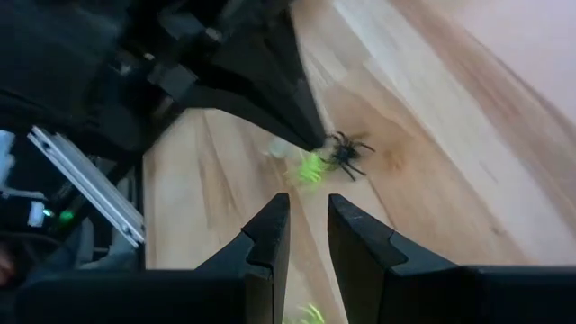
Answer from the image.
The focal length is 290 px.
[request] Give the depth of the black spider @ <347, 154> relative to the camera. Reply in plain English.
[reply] The depth is 17.8 centimetres.
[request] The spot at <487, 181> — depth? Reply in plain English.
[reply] Roughly 12.8 centimetres from the viewpoint.
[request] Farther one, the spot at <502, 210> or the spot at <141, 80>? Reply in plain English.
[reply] Looks like the spot at <141, 80>.
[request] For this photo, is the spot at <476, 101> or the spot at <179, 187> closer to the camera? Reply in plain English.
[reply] Closer: the spot at <476, 101>
